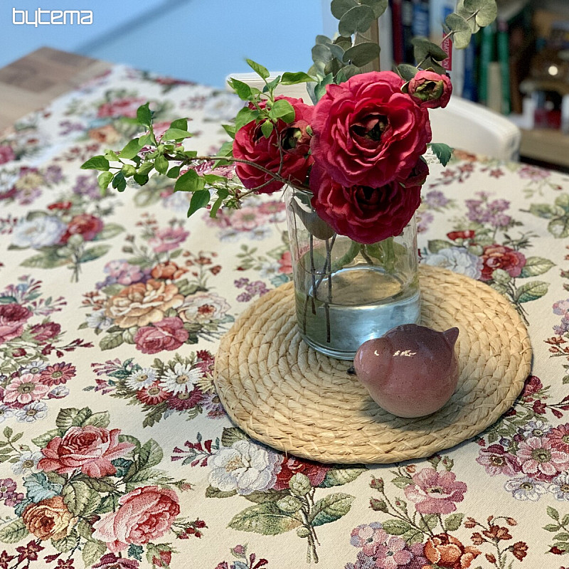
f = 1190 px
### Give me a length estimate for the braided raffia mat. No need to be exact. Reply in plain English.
A ruler laid along the braided raffia mat would read about 12 inches.

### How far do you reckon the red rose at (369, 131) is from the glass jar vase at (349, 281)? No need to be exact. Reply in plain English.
The distance separating the red rose at (369, 131) and the glass jar vase at (349, 281) is roughly 9 inches.

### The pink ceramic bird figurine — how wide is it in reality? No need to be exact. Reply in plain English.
The estimated width of the pink ceramic bird figurine is 4 inches.

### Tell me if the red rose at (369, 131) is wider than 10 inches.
No

